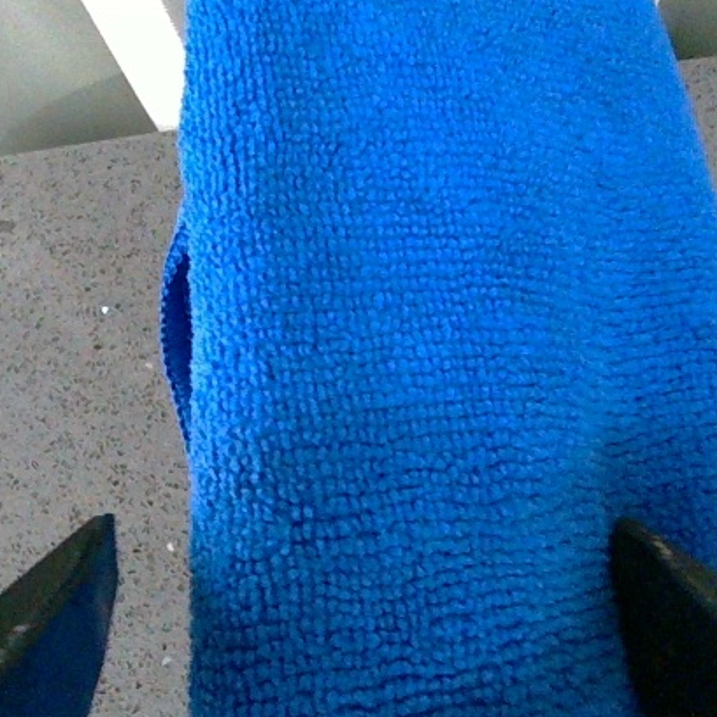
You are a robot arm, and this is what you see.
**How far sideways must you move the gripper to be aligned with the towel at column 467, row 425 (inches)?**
0.6 inches right

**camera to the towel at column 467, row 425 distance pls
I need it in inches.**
3.6 inches

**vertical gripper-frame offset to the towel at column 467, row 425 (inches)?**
0.8 inches up

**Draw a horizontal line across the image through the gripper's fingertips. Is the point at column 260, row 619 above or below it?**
below

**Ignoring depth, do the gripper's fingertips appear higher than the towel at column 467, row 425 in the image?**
no

